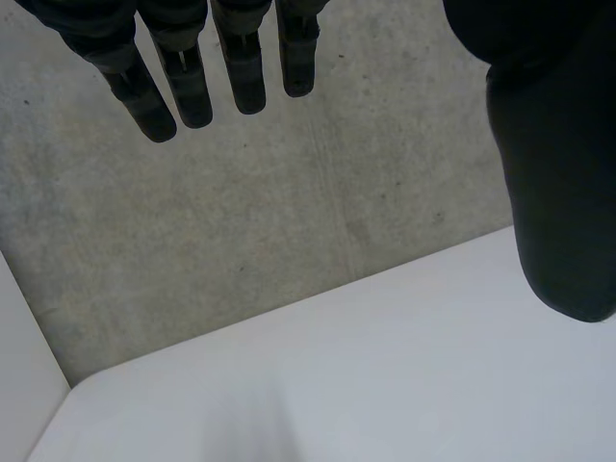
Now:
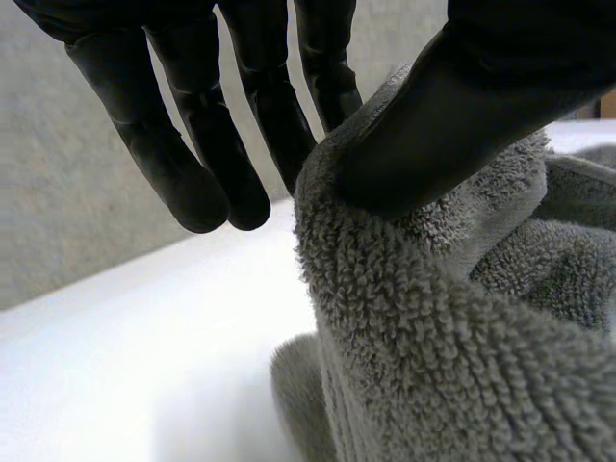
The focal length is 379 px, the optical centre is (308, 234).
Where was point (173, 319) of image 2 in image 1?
[305, 406]
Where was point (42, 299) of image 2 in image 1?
[182, 346]
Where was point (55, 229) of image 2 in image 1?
[197, 286]
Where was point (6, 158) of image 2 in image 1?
[167, 227]
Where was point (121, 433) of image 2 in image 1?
out of view
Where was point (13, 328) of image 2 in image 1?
[164, 376]
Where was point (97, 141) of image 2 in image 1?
[237, 212]
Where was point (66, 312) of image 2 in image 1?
[206, 369]
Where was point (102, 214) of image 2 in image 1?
[235, 274]
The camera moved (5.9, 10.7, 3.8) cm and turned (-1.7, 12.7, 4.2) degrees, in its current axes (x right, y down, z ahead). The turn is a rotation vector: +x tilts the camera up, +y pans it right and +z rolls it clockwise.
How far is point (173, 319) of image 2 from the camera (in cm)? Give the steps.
Match in image 1: (305, 406)
Lens distortion: small
Without the rotation = (305, 406) rotated by (1.7, -12.7, -4.2) degrees = (233, 399)
Disparity in y = 399 − 319 = 80 px
Pixels from centre = 399 − 234 = 165 px
Depth = (focal length × move down − pixels from centre × move ahead) ÷ disparity = (379 × 10.7 − 165 × 3.8) ÷ 80 = (4055.3 − 627) ÷ 80 = 3428.3 ÷ 80 = 42.9 cm
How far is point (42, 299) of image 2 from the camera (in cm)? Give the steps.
Match in image 1: (182, 346)
Lens distortion: small
Without the rotation = (182, 346) rotated by (1.7, -12.7, -4.2) degrees = (91, 358)
Disparity in y = 358 − 299 = 59 px
Pixels from centre = 358 − 234 = 124 px
Depth = (focal length × move down − pixels from centre × move ahead) ÷ disparity = (379 × 10.7 − 124 × 3.8) ÷ 59 = (4055.3 − 471.2) ÷ 59 = 3584.1 ÷ 59 = 60.7 cm
